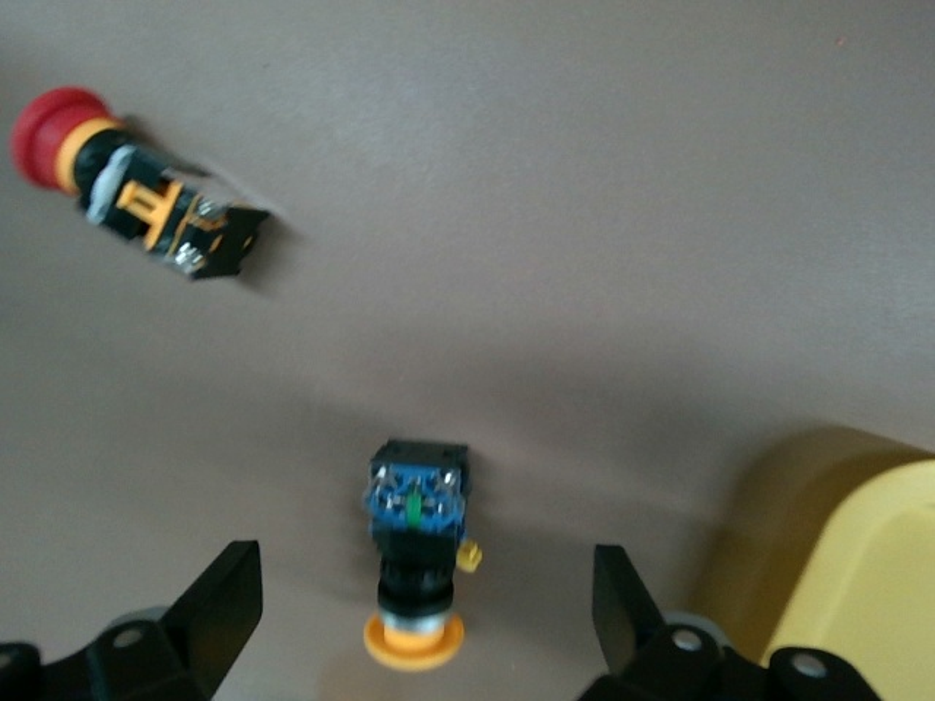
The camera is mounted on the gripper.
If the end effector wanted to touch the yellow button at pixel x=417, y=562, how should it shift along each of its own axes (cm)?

left 0.8, down 1.9, forward 3.5

